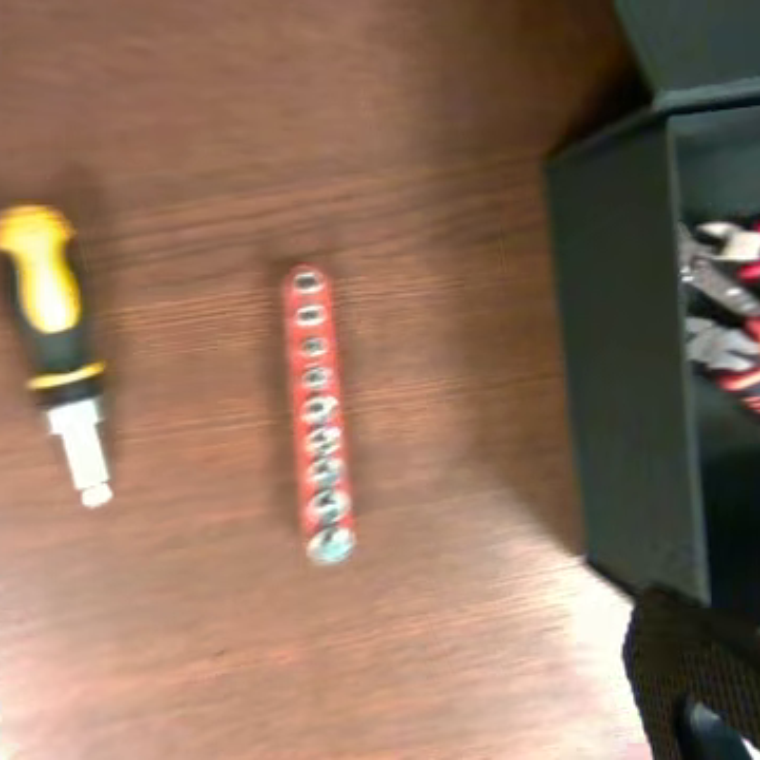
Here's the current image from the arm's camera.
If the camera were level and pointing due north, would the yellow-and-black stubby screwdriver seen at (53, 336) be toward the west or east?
west
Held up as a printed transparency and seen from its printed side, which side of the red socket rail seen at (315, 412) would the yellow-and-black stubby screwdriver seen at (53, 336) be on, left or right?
left
